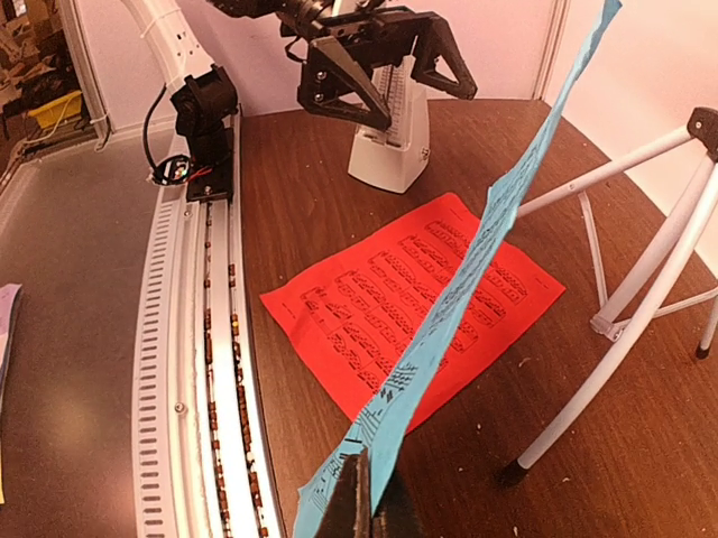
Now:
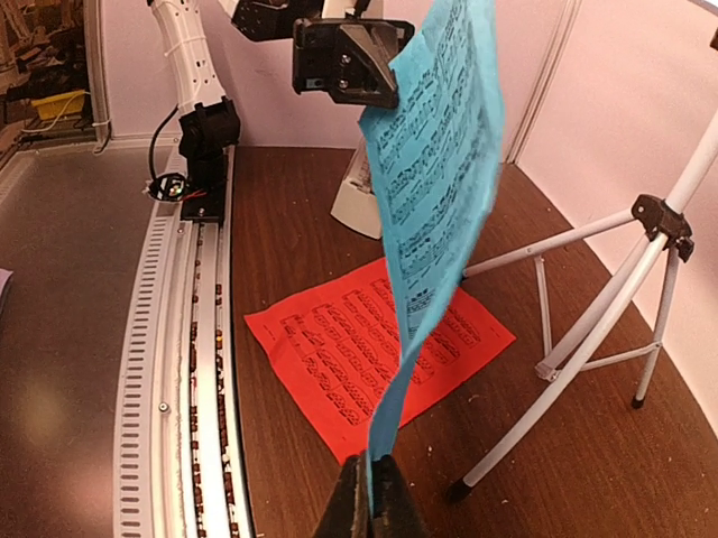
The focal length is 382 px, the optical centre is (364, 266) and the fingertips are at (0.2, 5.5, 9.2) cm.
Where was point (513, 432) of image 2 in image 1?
[574, 400]
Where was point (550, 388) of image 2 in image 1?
[614, 348]
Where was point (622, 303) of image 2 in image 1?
[688, 245]
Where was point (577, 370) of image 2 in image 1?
[643, 326]
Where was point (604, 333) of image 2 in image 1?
[670, 283]
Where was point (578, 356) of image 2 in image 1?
[646, 310]
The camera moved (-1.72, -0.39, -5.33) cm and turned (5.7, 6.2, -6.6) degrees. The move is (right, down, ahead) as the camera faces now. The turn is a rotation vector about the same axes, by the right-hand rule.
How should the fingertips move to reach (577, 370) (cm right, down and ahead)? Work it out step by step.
Same point in image 1: (643, 326)
Lens distortion: large, but it has little effect on this depth
Corrected for the turn = (643, 326) rotated by (-5.7, -6.2, 6.6) degrees = (580, 388)
Disparity in y = 388 − 370 = 18 px
Pixels from centre = 388 − 266 = 122 px
Depth = (focal length × move down − pixels from centre × move ahead) ÷ disparity = (382 × (-0.39) − 122 × (-5.33)) ÷ 18 = (-148.98 − (-650.26)) ÷ 18 = 501.28 ÷ 18 = 27.8 cm
Right of the camera ≈ 17.9 cm
Down from the camera ≈ 8.7 cm
From the fingertips = (right, down, depth) − fingertips = (17.9, 8.7, 27.8) − (0.2, 5.5, 9.2) = (17.7, 3.2, 18.6) cm
If I closed now, would that point be between the fingertips? no
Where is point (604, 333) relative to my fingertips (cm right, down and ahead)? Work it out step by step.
Same point in image 1: (670, 283)
Lens distortion: too large to triangulate
Depth by eye ≈ 26.8 cm
Right of the camera ≈ 19.7 cm
Down from the camera ≈ 5.5 cm
From the fingertips = (right, down, depth) − fingertips = (19.7, 5.5, 26.8) − (0.2, 5.5, 9.2) = (19.5, 0.0, 17.6) cm
If I closed now, would that point be between the fingertips? no
